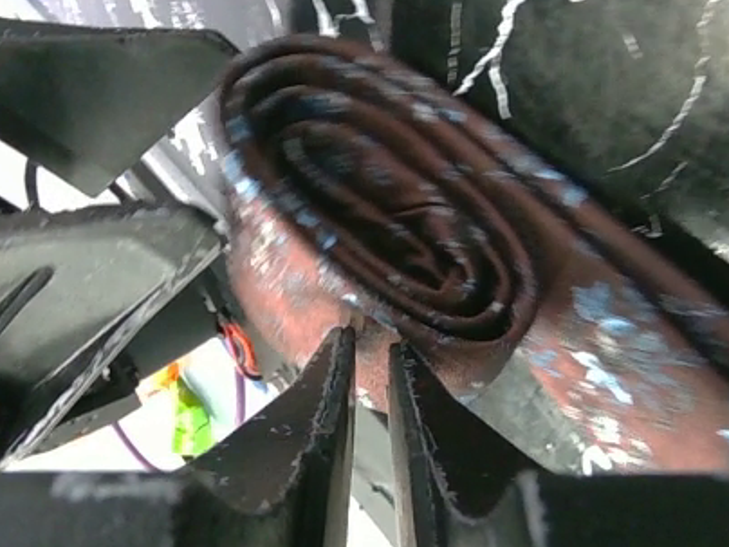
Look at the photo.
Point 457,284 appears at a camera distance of 5.4 inches.
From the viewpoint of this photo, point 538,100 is 5.1 inches away.
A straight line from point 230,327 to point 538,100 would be 11.7 inches long.
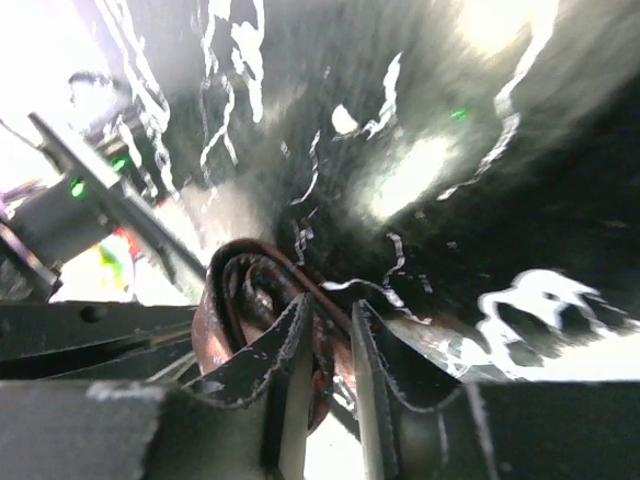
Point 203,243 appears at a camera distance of 10.2 inches.
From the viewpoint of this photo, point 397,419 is 2.8 inches away.
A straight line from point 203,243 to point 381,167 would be 7.2 inches long.
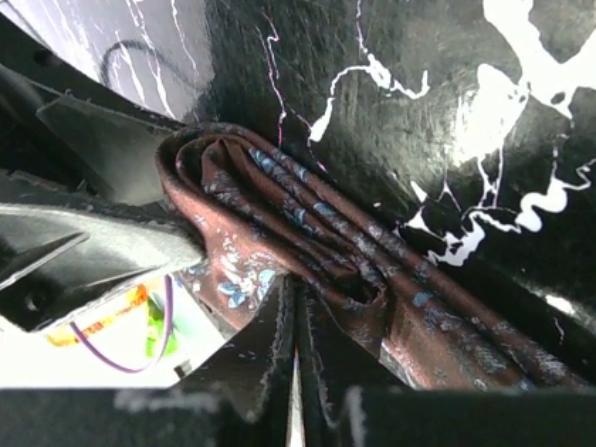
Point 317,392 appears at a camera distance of 3.0 inches.
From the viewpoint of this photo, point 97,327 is 30.8 inches away.
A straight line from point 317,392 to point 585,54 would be 2.2 inches long.
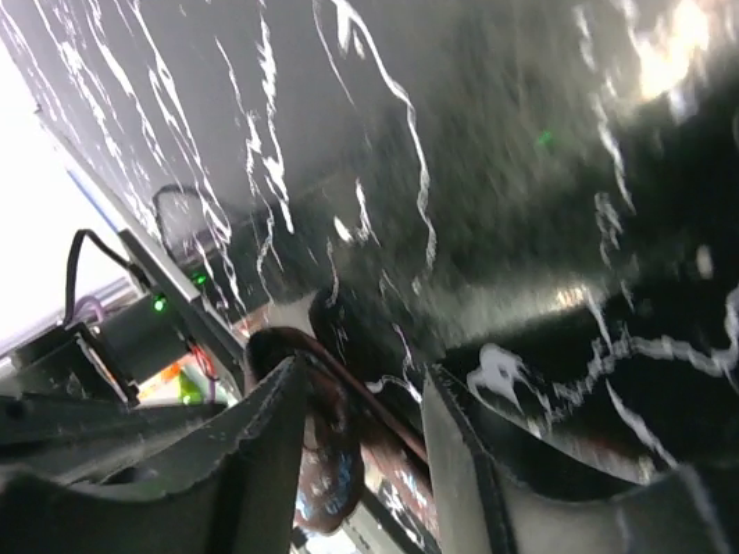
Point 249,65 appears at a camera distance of 5.5 inches.
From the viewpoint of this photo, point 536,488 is 2.5 inches away.
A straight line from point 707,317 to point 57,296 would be 32.9 inches long.
